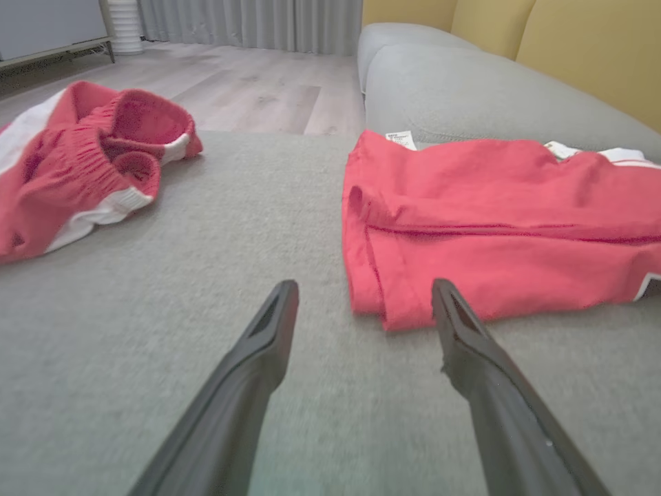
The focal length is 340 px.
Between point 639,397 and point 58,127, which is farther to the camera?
point 58,127

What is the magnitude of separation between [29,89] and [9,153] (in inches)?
88.52

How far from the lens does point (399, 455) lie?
11.6 cm

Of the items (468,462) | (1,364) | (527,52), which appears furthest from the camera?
(527,52)

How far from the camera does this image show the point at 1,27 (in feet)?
5.301

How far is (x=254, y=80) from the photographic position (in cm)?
220.2

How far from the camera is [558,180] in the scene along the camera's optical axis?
260 millimetres

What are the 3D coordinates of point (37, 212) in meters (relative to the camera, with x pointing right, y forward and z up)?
(-0.155, 0.190, 0.019)

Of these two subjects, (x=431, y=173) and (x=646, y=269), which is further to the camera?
(x=431, y=173)

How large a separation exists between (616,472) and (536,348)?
0.178ft

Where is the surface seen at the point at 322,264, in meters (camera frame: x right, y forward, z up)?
(-0.004, 0.190, -0.009)

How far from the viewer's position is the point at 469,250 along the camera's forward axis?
17.8cm

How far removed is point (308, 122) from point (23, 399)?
1.598m

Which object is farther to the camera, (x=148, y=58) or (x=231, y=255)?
(x=148, y=58)

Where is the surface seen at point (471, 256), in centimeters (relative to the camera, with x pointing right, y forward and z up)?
(7.7, 17.6, -0.5)

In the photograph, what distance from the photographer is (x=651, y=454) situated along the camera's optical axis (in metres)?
0.112

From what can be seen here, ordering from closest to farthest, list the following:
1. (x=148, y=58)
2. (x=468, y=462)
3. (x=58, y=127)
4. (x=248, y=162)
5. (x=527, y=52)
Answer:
(x=468, y=462), (x=58, y=127), (x=248, y=162), (x=527, y=52), (x=148, y=58)

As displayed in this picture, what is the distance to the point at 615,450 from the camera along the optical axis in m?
0.114

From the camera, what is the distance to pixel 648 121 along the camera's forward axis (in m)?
0.676

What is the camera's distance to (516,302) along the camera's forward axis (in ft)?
0.508

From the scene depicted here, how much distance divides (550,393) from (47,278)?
0.818ft

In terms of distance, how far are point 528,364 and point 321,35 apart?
12.046 feet

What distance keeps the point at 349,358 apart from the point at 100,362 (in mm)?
104
